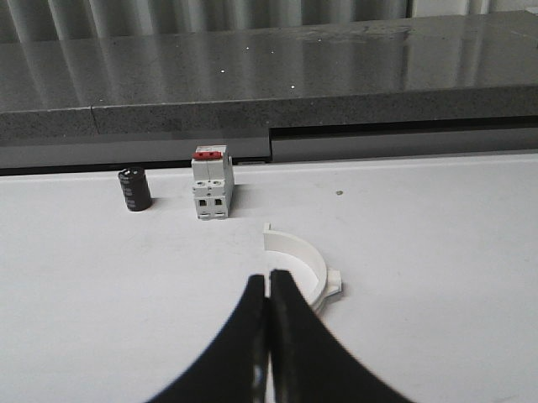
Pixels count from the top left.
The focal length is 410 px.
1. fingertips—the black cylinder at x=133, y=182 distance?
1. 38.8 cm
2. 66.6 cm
1.
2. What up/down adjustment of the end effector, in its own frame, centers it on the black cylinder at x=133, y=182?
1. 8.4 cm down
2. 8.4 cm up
1.
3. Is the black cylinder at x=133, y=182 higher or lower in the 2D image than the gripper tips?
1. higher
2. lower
1.
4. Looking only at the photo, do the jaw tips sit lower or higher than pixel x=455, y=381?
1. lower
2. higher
2.
